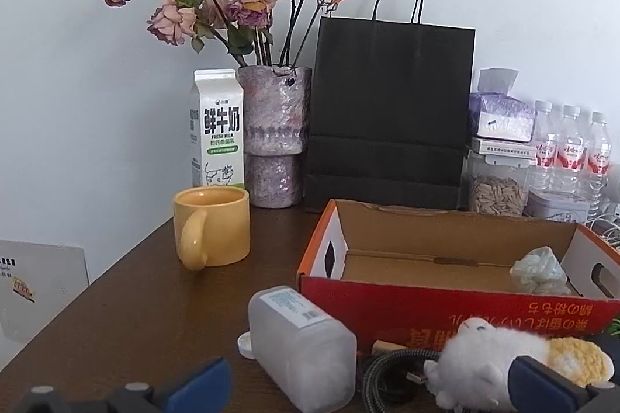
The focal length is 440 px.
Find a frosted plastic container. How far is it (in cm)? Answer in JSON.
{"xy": [303, 346], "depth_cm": 26.7}
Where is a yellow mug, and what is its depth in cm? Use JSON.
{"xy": [209, 217], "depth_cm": 47.2}
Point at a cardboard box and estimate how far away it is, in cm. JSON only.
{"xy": [446, 267], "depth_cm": 54.9}
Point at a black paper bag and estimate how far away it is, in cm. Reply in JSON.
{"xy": [388, 120], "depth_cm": 68.2}
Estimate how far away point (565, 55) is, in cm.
73.2
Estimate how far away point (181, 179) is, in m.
0.825
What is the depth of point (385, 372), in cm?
30.8
